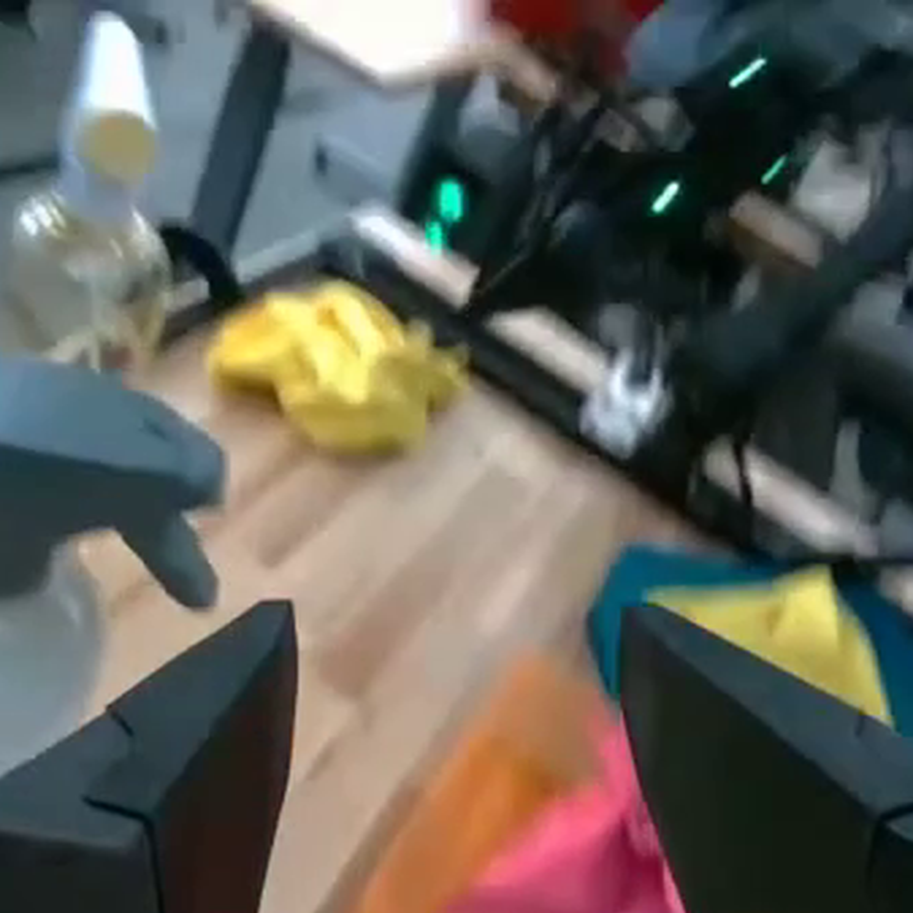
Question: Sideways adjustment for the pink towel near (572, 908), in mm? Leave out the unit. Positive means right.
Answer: 78

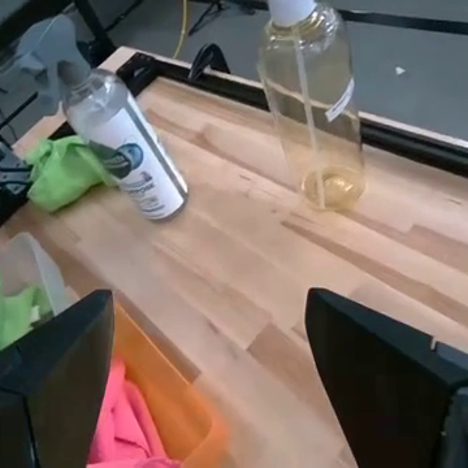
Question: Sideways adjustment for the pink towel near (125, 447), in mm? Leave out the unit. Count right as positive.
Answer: -55

